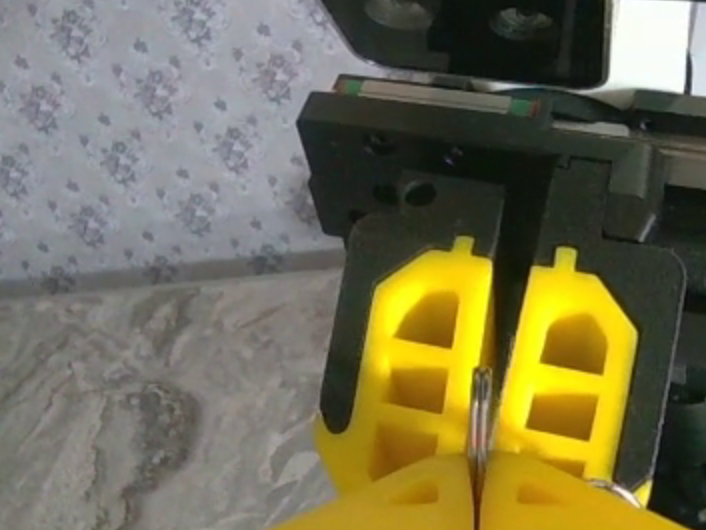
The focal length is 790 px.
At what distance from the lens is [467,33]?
10.7 centimetres

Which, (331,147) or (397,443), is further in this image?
(331,147)

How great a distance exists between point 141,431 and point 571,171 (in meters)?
0.528

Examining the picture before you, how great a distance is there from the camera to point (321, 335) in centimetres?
65.6

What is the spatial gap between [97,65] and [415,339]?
683 millimetres

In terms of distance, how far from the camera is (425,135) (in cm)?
14.3

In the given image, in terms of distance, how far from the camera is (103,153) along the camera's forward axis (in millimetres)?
797

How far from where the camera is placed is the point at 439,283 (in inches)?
5.31

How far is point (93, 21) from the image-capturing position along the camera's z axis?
0.723 m

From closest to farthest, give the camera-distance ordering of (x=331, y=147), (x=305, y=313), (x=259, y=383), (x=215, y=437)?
(x=331, y=147) → (x=215, y=437) → (x=259, y=383) → (x=305, y=313)

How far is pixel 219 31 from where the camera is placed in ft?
2.329

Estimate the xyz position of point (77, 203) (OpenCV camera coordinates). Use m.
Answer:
(-0.276, -0.064, 0.834)

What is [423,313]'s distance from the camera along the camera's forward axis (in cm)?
13.8

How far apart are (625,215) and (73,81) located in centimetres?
71.8

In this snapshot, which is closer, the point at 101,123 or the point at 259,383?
the point at 259,383

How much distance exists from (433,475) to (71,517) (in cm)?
52.0

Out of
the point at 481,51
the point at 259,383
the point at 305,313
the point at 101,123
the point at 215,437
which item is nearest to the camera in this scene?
the point at 481,51

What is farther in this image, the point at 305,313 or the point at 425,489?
the point at 305,313

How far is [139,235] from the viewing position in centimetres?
84.5

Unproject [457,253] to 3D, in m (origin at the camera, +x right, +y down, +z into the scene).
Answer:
(0.018, -0.002, 0.136)

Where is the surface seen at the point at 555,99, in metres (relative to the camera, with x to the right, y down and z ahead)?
(0.040, -0.033, 0.150)

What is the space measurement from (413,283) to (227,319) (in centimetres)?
58.3
